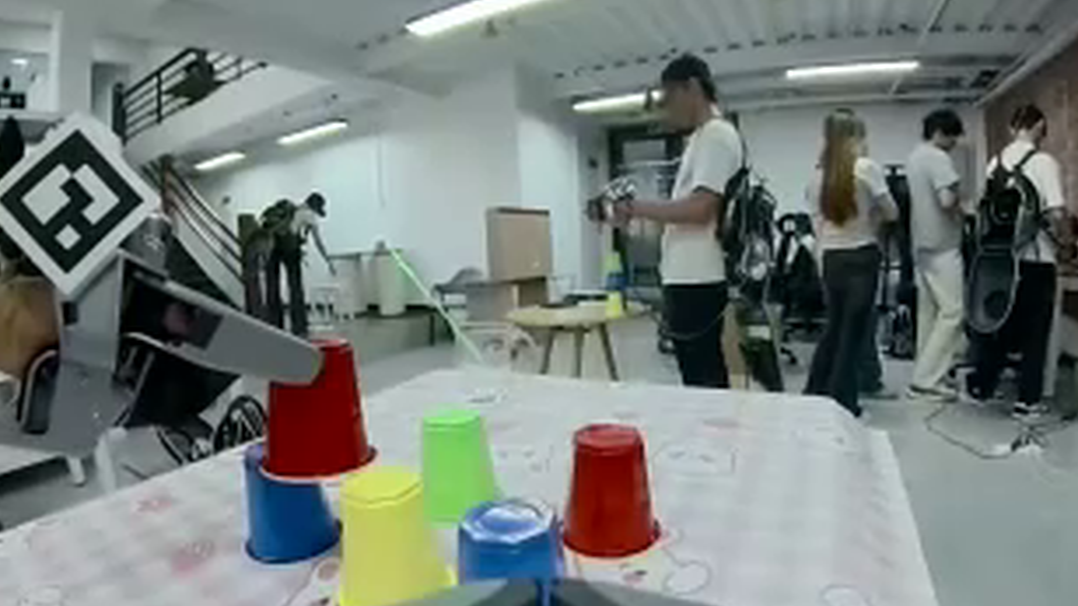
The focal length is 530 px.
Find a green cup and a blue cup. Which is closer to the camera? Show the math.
Green cup: at (453, 439), depth ≈ 39.2 cm
Blue cup: at (509, 537), depth ≈ 23.4 cm
Comparison: 23.4 < 39.2
Closer to the camera: blue cup
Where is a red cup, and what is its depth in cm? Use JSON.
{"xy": [313, 439], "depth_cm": 29.8}
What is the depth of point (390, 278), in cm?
534.4
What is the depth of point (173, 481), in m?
0.456
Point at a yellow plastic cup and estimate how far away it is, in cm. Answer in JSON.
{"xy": [390, 562], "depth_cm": 26.8}
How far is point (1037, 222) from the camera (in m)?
2.184
